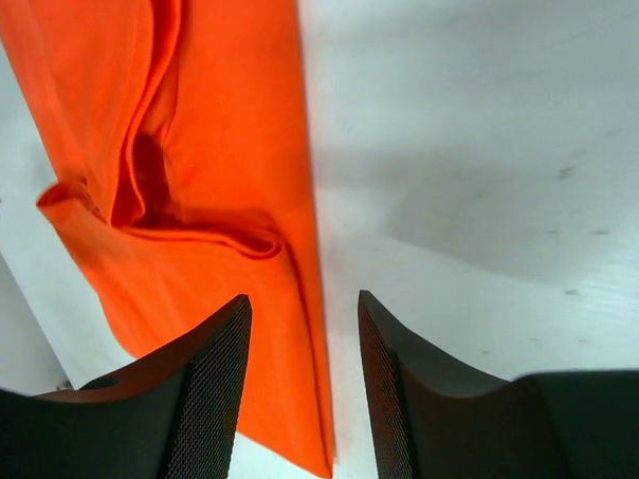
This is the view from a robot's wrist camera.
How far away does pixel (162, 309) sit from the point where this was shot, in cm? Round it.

28 centimeters

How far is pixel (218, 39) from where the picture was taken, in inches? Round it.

6 inches

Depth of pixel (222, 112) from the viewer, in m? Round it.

0.18 meters

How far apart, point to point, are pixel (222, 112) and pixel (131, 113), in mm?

46 millimeters

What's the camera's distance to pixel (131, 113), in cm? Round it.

19 centimeters

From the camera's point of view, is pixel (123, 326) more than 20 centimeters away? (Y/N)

Y

